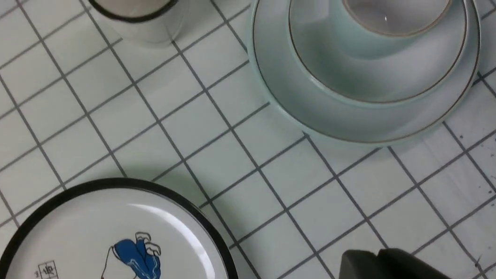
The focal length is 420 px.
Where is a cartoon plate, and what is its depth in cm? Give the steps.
Position in the image: (117, 269)
Edge pixels: (1, 258), (231, 258)
Size in the image = 231 - 1 = 230 px
Physical size ≈ 17.5 cm
Depth = focal length · physical size / size in the image = 420 · 17.5 / 230 = 32.0 cm
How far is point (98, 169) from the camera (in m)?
0.354
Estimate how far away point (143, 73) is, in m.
0.364
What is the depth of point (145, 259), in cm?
33.4
